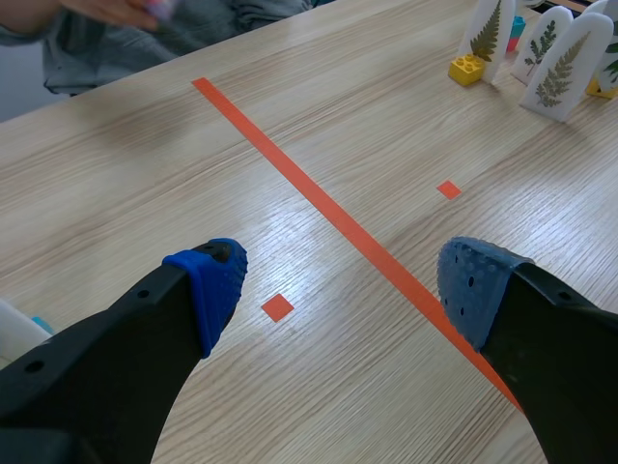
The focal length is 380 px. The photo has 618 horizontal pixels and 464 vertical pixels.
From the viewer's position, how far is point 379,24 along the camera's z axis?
0.591 metres

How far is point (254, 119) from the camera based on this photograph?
45.6 centimetres

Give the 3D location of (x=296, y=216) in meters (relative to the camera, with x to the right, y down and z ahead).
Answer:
(-0.015, -0.024, 0.375)

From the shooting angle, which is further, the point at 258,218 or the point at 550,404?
the point at 258,218

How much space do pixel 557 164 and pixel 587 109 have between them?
12.5cm

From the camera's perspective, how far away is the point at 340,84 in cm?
50.0

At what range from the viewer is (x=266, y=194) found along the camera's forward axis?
15.33 inches

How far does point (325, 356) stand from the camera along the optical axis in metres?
0.298

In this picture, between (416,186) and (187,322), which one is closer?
(187,322)

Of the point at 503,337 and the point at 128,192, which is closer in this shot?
the point at 503,337

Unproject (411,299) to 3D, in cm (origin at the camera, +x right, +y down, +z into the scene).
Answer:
(8.5, 5.1, 32.6)

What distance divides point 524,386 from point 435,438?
20.3 cm

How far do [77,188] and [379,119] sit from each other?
346 millimetres

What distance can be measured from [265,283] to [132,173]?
0.651 feet

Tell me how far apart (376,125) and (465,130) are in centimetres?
10.8

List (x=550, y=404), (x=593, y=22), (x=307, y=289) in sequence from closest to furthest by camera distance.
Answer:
(x=550, y=404) → (x=307, y=289) → (x=593, y=22)

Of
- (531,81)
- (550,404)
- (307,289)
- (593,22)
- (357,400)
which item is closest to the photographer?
(550,404)

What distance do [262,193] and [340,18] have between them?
0.382 m

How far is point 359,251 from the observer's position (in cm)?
35.2

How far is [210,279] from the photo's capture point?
4.23 inches

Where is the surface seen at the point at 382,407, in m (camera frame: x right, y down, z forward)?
(0.051, 0.123, 0.277)

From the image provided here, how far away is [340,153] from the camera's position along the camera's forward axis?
0.426 metres

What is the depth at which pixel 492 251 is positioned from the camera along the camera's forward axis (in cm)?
10.7
